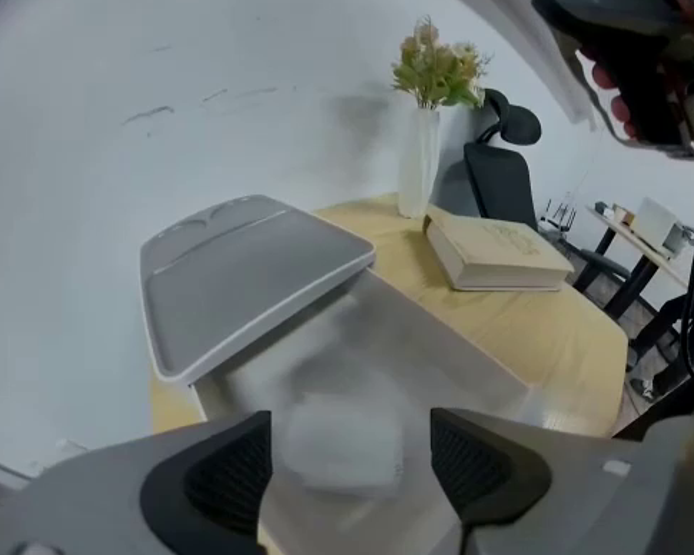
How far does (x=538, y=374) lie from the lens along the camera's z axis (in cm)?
17.9

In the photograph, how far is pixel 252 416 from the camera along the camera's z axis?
0.072 m

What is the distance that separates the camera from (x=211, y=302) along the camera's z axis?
0.156 meters

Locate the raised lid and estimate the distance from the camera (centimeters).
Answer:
[246,279], 17.5 centimeters

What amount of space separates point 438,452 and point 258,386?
0.536ft

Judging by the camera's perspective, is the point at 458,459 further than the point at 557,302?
No

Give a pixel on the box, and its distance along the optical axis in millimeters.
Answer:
[474,365], 146 millimeters

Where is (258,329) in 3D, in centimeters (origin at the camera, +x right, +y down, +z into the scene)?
(-6.0, 3.4, 13.7)

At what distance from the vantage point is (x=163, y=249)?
0.226 metres

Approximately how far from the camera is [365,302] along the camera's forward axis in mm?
235

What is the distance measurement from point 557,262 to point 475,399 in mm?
285

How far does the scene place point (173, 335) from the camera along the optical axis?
0.432ft

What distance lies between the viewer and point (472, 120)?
1.989 ft

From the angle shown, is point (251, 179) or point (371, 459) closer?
point (371, 459)

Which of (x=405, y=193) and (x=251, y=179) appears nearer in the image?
(x=251, y=179)

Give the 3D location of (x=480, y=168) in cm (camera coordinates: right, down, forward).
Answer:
(37.4, -32.7, 53.7)

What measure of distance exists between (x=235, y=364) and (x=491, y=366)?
0.228 meters

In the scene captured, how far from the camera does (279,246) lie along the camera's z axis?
212 millimetres

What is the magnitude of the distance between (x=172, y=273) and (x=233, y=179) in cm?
25.3
